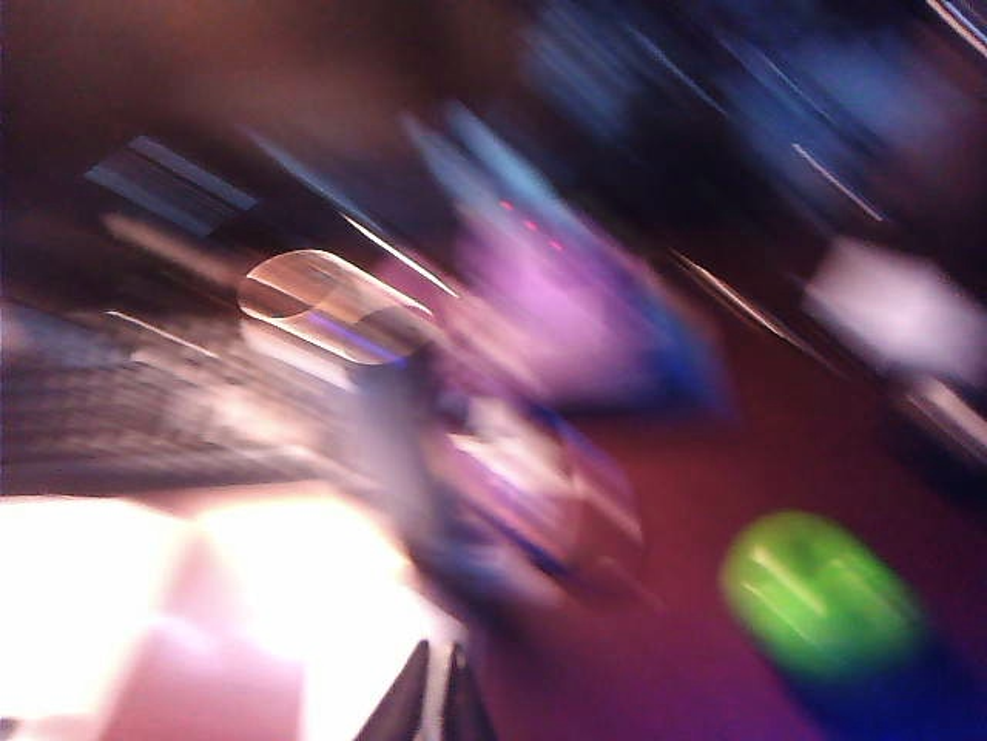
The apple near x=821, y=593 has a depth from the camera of 35 cm.
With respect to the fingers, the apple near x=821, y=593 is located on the right.
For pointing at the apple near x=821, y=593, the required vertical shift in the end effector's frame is down.
